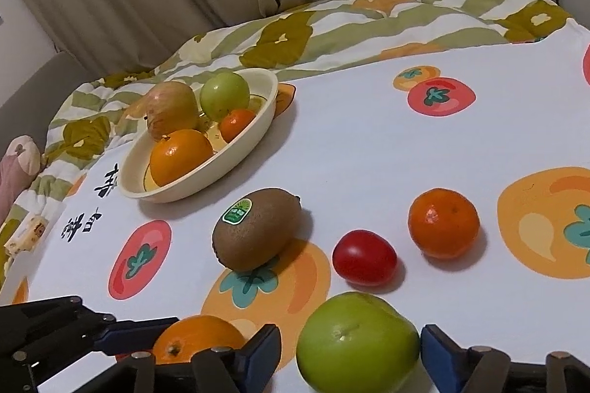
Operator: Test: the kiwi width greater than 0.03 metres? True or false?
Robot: true
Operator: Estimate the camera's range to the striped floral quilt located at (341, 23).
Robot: approximately 0.788 metres
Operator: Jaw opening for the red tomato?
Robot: approximately 0.037 metres
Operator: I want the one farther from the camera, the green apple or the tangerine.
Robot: the tangerine
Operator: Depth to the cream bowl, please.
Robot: approximately 0.300 metres
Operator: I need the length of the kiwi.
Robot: approximately 0.066 metres
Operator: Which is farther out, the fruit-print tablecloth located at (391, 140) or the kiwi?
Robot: the fruit-print tablecloth
